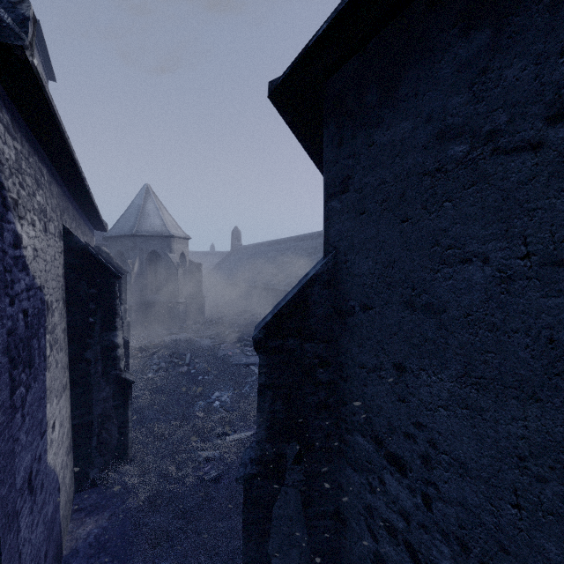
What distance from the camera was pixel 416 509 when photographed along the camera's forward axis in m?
2.73

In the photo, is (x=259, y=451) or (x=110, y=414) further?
(x=110, y=414)

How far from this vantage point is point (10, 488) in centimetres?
281

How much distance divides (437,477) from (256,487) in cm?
227

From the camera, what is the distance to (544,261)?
185cm

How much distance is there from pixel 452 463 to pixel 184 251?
81.3 ft

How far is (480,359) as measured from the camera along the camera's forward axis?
2.20 m

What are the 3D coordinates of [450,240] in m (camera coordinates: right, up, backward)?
(1.41, 0.35, -2.36)

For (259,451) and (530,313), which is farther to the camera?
(259,451)

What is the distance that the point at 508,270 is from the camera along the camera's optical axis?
79.5 inches

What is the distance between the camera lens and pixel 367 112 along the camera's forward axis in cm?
310

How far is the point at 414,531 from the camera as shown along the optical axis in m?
2.76

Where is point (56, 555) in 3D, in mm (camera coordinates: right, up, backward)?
(-3580, -4351, -4484)

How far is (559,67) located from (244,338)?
669 inches

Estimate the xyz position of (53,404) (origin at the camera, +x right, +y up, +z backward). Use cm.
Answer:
(-375, -202, -462)

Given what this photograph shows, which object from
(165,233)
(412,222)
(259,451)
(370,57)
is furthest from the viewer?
(165,233)

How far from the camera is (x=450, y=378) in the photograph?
240 cm

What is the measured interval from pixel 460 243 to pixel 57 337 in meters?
6.35

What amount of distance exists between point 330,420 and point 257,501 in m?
1.43

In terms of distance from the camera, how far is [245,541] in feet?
12.1

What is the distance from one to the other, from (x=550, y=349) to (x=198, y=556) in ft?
18.0

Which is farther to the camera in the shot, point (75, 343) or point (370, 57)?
point (75, 343)

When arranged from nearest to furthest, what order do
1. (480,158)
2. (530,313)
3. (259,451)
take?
(530,313), (480,158), (259,451)
